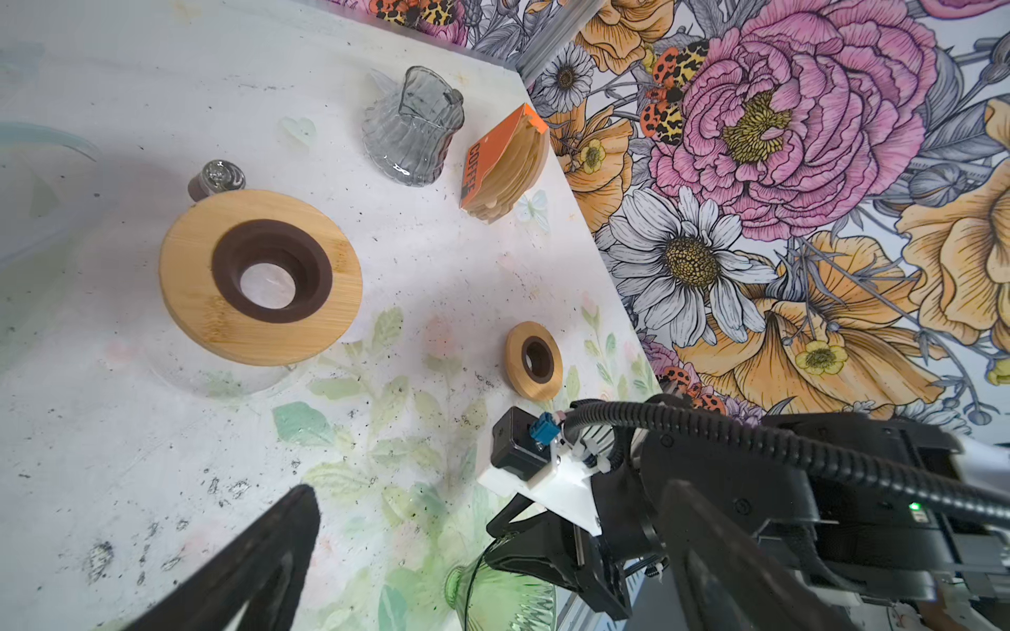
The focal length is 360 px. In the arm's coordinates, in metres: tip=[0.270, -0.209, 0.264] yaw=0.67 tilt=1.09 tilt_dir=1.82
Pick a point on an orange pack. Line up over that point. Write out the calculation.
Orange pack: at (505, 163)
Where the gripper would land: (282, 506)
Error right in the picture: about 0.163 m
Error up in the picture: about 0.380 m
Picture right, in the arm's axes = (cos(yaw), sin(yaw)) = (cos(0.67), sin(0.67)) = (0.784, 0.621)
Picture up, in the arm's axes = (-sin(yaw), cos(yaw)) = (-0.621, 0.784)
Move = error right * picture right + error up * picture up = 0.163 * (0.784, 0.621) + 0.380 * (-0.621, 0.784) = (-0.108, 0.399) m
Target = tip + move = (0.270, -0.209) + (-0.108, 0.399) = (0.162, 0.190) m
Length of the move = sqrt((-0.108)^2 + 0.399^2) = 0.413 m
Lined up before the move (within 0.02 m)? 0.413 >= 0.02, so no
